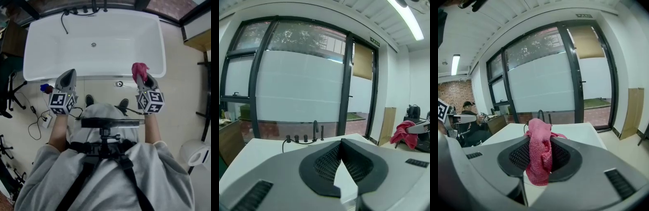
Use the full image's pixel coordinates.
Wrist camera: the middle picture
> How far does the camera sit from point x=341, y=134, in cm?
139.5 cm.
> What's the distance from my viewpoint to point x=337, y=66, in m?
1.190 m.
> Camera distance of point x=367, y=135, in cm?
156.8 cm.
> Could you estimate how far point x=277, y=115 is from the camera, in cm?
108.0 cm.
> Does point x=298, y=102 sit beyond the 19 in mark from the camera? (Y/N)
Y.
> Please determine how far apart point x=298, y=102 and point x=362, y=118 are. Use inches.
53.3 in.
